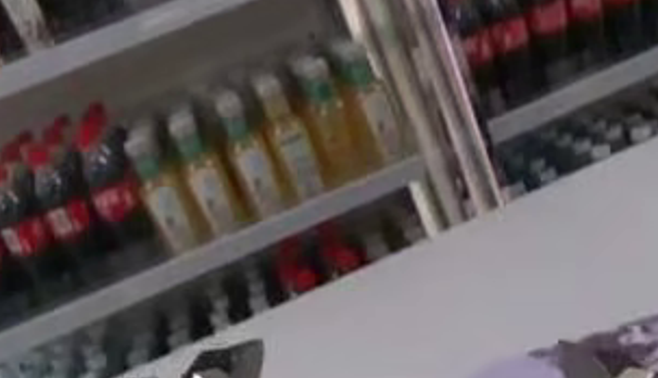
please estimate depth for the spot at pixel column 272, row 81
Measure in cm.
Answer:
114.1 cm
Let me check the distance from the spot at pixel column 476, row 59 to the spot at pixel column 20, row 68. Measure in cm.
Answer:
69.3 cm
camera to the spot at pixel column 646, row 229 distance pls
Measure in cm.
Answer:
50.4 cm
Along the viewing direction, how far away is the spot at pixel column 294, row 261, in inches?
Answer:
50.0 in
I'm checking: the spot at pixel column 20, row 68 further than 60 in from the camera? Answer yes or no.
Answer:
no
